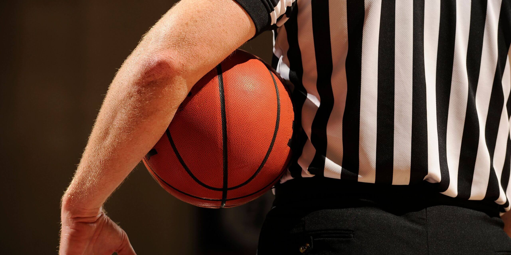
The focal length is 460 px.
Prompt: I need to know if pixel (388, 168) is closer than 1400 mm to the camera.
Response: yes

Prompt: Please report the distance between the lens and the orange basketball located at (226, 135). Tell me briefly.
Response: Approximately 687 mm.

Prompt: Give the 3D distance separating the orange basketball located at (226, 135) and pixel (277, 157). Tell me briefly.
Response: Looks like 88 mm.

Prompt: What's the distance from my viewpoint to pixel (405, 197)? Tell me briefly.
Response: Its depth is about 667 mm.

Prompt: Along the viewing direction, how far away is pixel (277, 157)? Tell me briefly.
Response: Depth: 711 mm.

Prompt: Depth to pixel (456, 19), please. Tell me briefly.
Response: Roughly 676 mm.

